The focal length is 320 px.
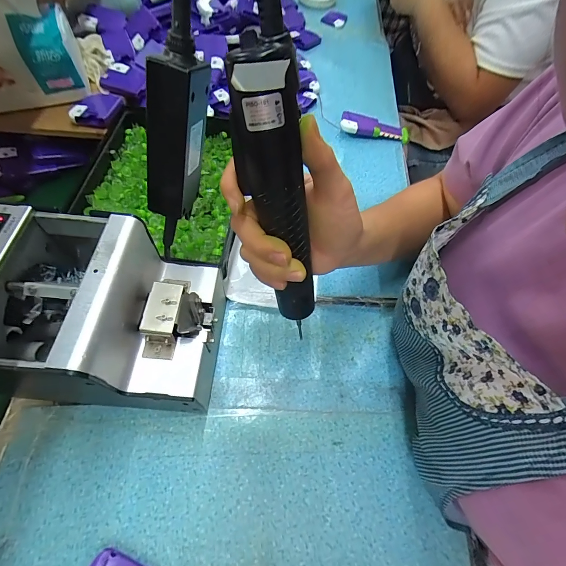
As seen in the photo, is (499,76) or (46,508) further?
(499,76)

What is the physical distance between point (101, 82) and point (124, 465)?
1.574ft

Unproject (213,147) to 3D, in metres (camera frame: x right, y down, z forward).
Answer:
(-0.100, -0.195, 0.462)

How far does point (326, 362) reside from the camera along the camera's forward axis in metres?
0.35

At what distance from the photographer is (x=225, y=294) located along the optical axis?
377 millimetres

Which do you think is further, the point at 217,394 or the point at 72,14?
the point at 72,14

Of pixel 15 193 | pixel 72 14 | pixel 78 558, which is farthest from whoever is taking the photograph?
pixel 72 14

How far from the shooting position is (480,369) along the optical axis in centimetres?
20.8

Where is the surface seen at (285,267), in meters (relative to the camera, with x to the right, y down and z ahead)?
(0.001, -0.011, 0.229)

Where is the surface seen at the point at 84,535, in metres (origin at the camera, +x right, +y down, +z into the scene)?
(-0.165, 0.211, 0.268)

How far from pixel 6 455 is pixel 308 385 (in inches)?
11.25

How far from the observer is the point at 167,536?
0.894 feet

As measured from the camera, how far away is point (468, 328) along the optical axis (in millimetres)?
197

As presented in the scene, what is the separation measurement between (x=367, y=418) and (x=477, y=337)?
17.6 centimetres

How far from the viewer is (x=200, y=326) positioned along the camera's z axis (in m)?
0.29

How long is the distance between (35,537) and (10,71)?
1.604 ft

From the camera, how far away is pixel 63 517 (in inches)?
10.77

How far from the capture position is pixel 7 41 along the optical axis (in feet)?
1.19

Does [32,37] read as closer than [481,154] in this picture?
No

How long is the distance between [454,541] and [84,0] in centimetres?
80.2

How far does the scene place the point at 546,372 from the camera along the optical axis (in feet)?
0.57

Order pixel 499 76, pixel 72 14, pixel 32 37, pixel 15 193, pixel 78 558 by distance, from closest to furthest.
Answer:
1. pixel 78 558
2. pixel 32 37
3. pixel 15 193
4. pixel 72 14
5. pixel 499 76

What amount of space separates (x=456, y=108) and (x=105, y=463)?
2.895ft
